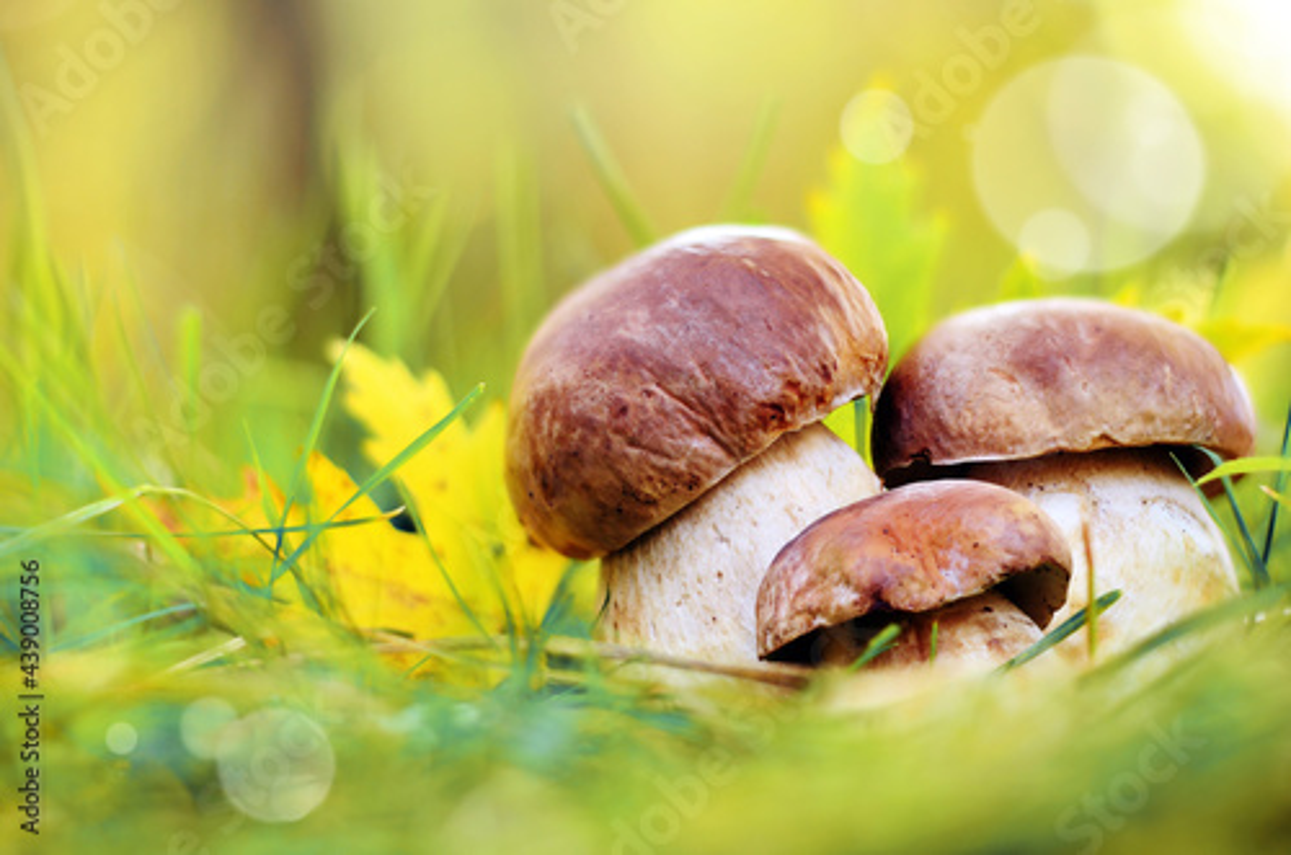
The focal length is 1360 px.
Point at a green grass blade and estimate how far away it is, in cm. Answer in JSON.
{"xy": [313, 440], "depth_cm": 28.3}
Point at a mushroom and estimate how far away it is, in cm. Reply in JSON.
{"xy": [693, 424], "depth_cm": 30.9}
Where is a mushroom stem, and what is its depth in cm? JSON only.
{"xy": [726, 548], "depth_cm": 32.8}
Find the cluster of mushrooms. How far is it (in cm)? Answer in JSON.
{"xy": [806, 512], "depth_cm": 32.8}
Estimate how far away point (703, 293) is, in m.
0.313
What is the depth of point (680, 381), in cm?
30.8
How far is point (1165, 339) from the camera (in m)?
0.318
